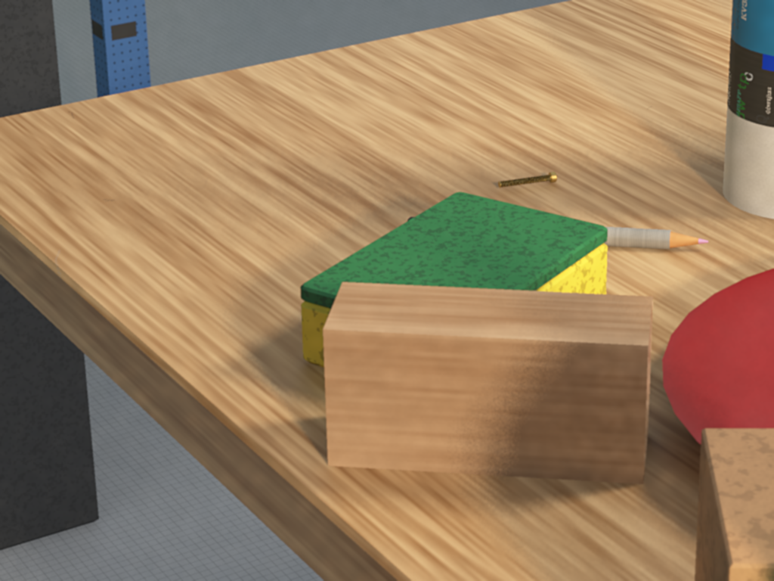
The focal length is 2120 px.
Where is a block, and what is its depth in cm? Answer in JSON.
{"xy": [488, 381], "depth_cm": 68.0}
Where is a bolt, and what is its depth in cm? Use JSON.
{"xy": [529, 180], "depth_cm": 91.8}
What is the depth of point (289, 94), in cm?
103.4
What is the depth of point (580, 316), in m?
0.686
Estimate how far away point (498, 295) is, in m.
0.702
